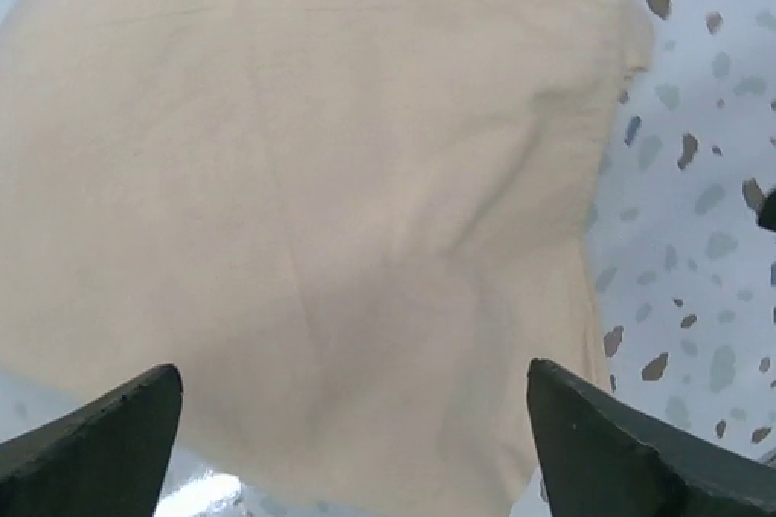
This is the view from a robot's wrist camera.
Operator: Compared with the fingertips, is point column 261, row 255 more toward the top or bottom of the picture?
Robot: top
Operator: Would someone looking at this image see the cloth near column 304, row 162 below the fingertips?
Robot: no
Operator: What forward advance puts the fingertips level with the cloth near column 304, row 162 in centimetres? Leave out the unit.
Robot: 11.1
